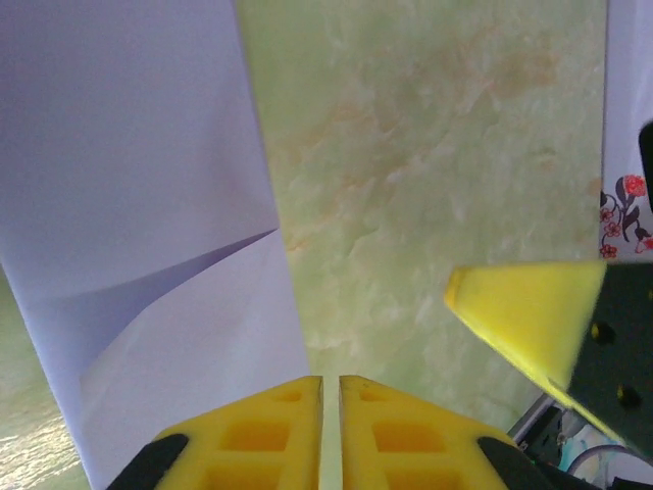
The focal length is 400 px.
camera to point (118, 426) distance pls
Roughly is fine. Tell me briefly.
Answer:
Close to 14 centimeters.
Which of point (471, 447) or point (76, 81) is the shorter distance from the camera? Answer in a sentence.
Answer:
Point (471, 447) is closer.
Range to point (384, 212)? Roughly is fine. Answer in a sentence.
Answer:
It's roughly 23 centimeters from the lens.
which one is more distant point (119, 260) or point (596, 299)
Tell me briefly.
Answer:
point (119, 260)
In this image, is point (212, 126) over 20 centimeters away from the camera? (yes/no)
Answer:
no
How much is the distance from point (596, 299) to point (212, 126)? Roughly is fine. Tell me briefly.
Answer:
Approximately 14 centimeters.
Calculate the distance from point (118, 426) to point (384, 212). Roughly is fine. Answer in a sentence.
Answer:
My estimate is 16 centimeters.
